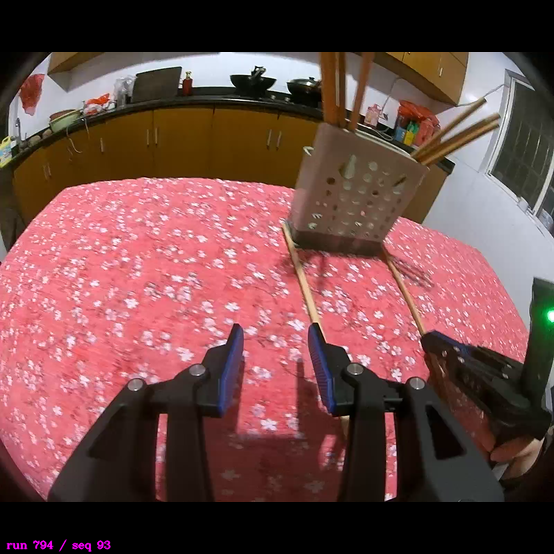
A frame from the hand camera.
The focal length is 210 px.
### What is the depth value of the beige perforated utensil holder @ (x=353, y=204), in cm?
From the look of it, the beige perforated utensil holder @ (x=353, y=204) is 20.7cm from the camera.

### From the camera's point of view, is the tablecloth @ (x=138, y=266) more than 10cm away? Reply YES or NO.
YES

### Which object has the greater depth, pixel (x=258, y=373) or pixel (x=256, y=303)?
Measured from the camera, the farther of pixel (x=258, y=373) and pixel (x=256, y=303) is pixel (x=256, y=303).

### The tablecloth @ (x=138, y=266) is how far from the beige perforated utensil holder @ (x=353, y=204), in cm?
A straight line from the beige perforated utensil holder @ (x=353, y=204) to the tablecloth @ (x=138, y=266) would be 23.1cm long.

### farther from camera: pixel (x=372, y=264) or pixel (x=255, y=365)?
In this photo, of pixel (x=372, y=264) and pixel (x=255, y=365), the more distant one is pixel (x=372, y=264).

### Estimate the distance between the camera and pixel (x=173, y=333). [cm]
The depth of pixel (x=173, y=333) is 14.8cm.

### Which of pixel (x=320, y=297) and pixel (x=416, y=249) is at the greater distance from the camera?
Checking pixel (x=320, y=297) against pixel (x=416, y=249), the farther from the camera turns out to be pixel (x=416, y=249).

